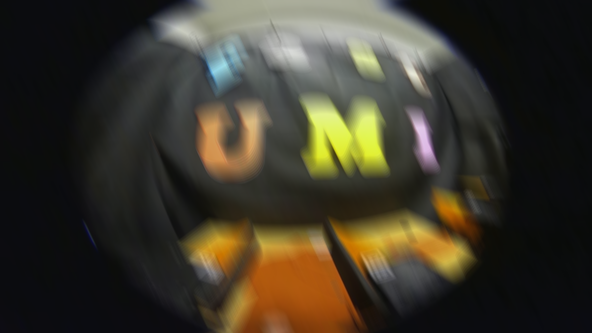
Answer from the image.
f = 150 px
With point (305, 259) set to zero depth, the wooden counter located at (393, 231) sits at 12 centimeters.
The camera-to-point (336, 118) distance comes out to 54 centimeters.
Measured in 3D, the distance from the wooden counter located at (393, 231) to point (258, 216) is 64 centimeters.
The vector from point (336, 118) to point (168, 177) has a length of 82 centimeters.
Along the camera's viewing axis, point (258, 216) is 57 centimeters out.
